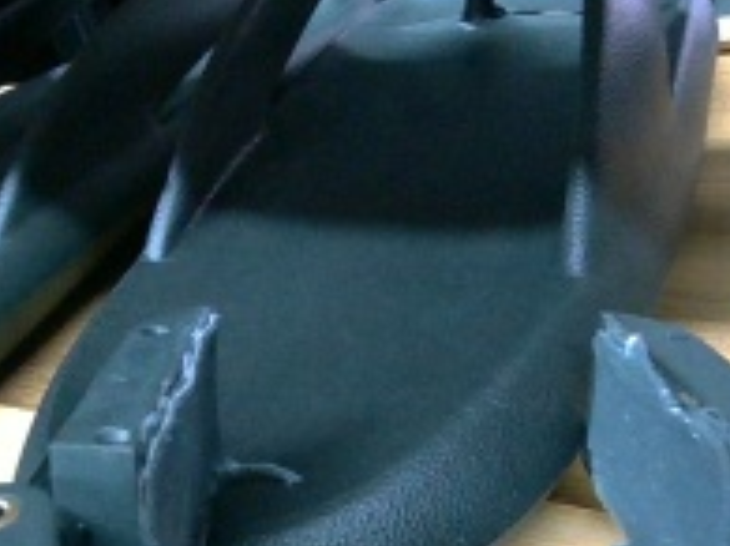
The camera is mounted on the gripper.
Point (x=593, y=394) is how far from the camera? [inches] 3.8 in
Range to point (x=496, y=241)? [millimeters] 149 mm
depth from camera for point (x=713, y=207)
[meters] 0.189 m
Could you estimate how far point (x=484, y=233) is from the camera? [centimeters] 15.3 cm
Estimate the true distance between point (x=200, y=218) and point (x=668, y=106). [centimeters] 9.9 cm
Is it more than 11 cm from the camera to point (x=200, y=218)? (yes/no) yes
